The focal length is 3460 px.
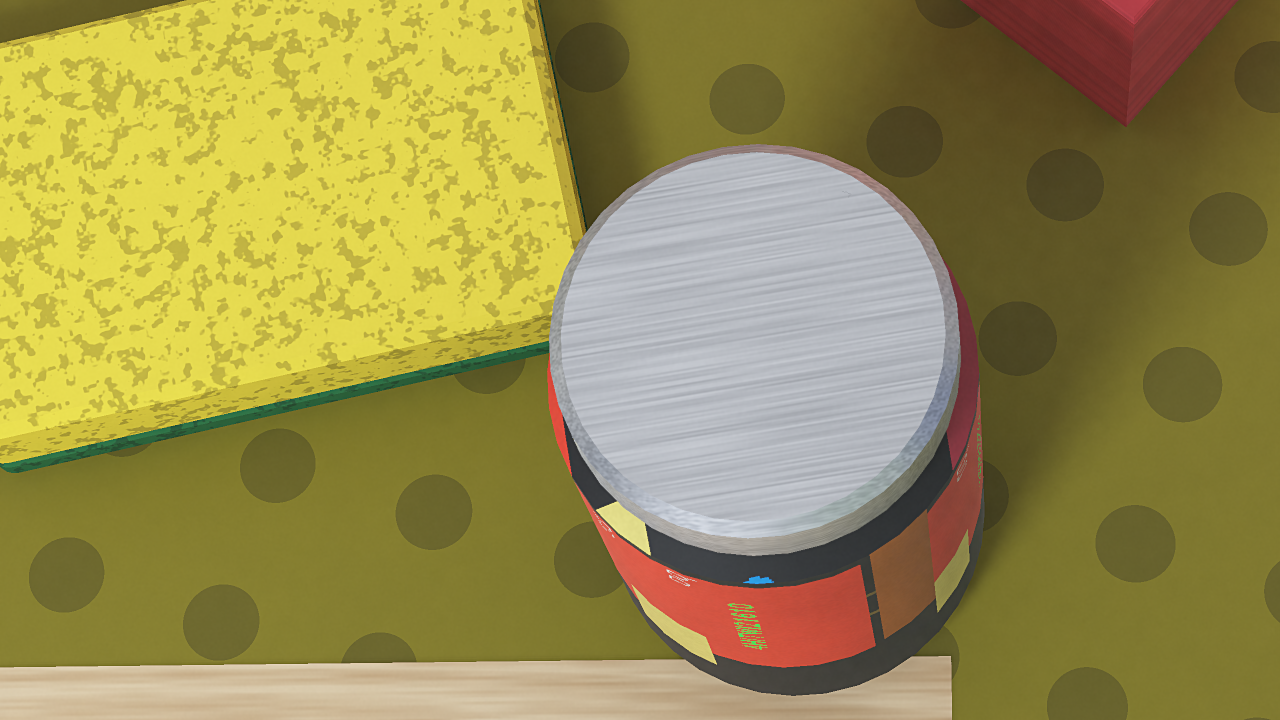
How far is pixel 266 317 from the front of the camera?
0.608m

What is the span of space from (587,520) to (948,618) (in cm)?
6.7

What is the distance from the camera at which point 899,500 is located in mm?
512

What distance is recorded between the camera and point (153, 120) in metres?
0.621

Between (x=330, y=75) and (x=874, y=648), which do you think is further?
(x=330, y=75)

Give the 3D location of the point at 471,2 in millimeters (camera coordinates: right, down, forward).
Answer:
(-30, -64, 621)

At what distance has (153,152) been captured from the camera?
61.9 centimetres

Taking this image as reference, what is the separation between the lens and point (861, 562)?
0.516m

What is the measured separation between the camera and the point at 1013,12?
0.620 meters

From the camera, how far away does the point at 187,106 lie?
62.1 cm

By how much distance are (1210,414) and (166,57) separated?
0.647 feet

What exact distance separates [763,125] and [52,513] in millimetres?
147

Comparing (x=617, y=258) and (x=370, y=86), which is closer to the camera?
(x=617, y=258)

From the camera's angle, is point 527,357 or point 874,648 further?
point 527,357

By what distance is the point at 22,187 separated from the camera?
0.620 meters

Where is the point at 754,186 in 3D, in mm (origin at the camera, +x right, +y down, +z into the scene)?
(17, -26, 511)

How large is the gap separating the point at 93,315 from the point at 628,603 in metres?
0.107
